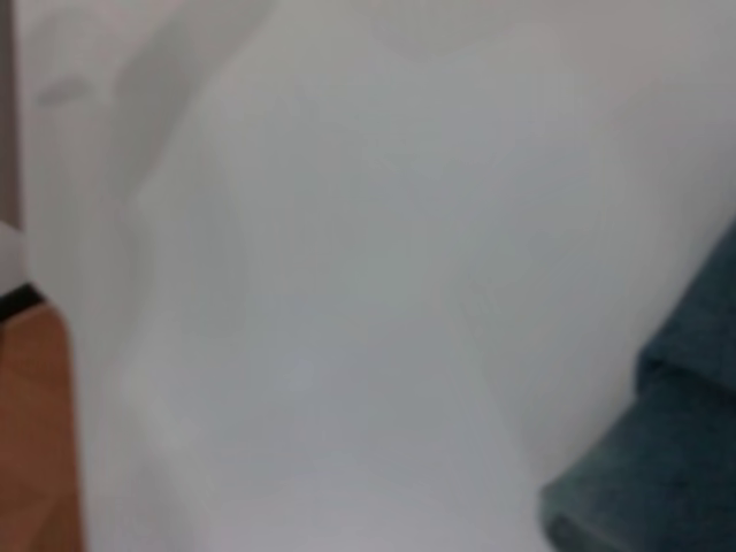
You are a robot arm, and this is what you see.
Distance of the surface at (300, 347) from the lens? Round it.

29 cm

how far between the surface at (437, 211) and the surface at (196, 305)
Round it.

12 cm

Range to the surface at (643, 173)? Round it.

27 cm

The surface at (436, 515) vs the surface at (477, 105), which is nearer the lens?

The surface at (436, 515)

The surface at (300, 347) and the surface at (436, 515): distance? Round it.

9 cm

Quick one: depth of the surface at (437, 211)? Round it.

30 cm

